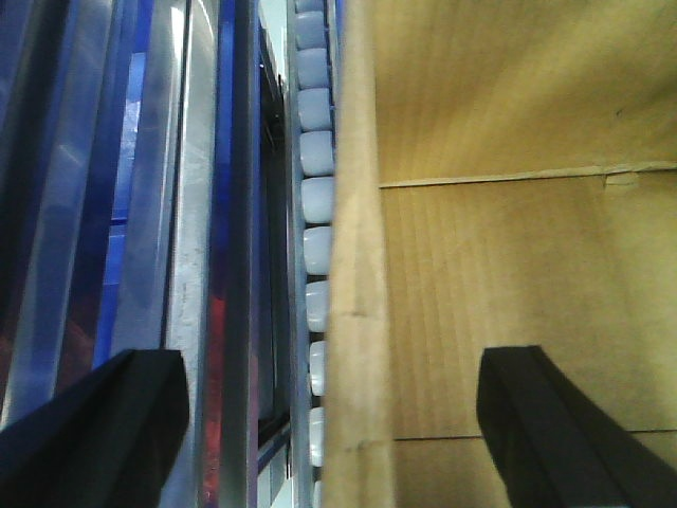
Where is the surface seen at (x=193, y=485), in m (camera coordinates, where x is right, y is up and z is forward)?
(-0.066, -0.126, 0.260)

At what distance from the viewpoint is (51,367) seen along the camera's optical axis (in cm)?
26.5

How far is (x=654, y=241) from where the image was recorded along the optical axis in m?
0.31

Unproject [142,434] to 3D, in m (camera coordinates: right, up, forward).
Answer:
(-0.030, -0.034, 0.086)

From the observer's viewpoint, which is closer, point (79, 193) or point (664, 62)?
point (664, 62)

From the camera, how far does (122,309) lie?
28.7 centimetres

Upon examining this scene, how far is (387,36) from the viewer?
23.2 centimetres

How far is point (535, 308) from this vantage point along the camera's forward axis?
11.66 inches

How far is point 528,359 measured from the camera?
10.3 cm

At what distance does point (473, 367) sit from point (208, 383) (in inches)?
5.73

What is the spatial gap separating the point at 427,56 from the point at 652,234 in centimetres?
17.9

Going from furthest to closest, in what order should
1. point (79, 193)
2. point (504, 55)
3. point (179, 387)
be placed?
point (79, 193) > point (504, 55) > point (179, 387)

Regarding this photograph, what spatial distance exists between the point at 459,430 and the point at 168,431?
21.0 cm

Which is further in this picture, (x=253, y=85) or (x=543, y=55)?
(x=253, y=85)

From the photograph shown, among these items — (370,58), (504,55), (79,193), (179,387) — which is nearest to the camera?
(179,387)

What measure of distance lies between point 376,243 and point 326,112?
0.871 feet

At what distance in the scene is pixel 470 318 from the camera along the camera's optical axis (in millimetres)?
296

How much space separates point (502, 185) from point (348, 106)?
22.5 centimetres

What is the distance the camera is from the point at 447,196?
33.3 centimetres

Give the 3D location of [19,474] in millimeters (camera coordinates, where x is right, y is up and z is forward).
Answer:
(-40, -32, 68)

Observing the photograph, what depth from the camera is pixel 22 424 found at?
81 mm

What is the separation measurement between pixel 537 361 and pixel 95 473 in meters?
0.08

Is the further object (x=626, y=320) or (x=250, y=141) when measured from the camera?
(x=250, y=141)
